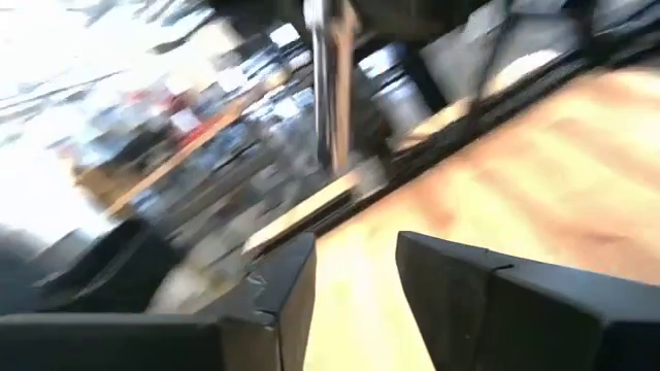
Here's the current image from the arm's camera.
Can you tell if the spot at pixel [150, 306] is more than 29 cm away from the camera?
no
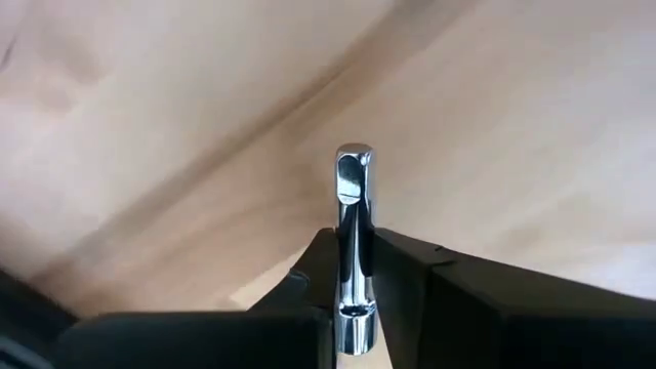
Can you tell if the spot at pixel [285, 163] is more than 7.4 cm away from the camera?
yes
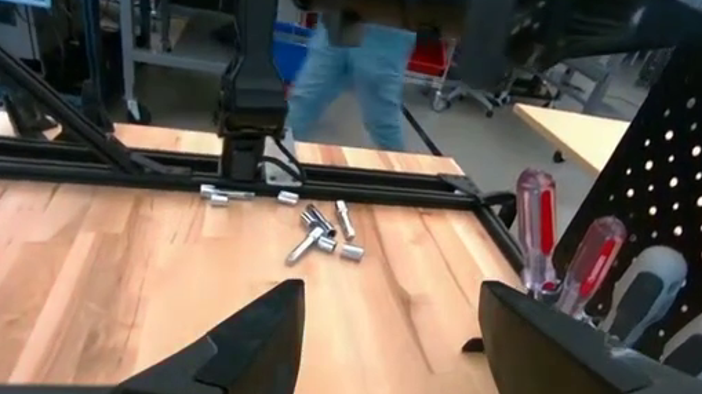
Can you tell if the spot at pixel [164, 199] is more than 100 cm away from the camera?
no
